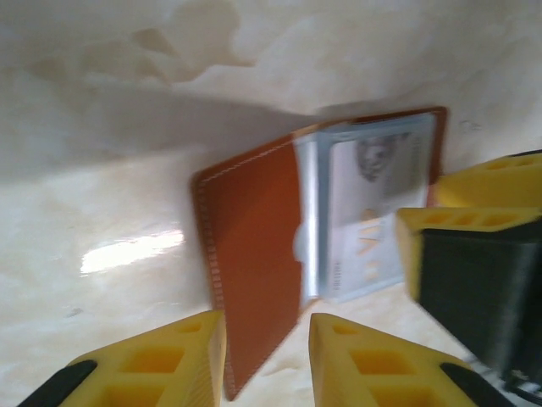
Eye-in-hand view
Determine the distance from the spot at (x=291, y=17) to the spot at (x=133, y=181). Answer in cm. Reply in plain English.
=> ~9.4 cm
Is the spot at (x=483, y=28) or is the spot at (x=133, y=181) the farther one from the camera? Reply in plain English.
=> The spot at (x=483, y=28) lies farther out.
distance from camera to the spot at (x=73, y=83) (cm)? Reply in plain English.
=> Estimated at 11.8 cm.
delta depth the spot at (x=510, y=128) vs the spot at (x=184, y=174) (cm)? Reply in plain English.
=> The spot at (x=510, y=128) sits 6.3 cm further back.
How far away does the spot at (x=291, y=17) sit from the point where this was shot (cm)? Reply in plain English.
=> About 13.6 cm from the camera.
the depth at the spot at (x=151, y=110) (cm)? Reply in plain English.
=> The camera is 13.0 cm from the spot at (x=151, y=110).
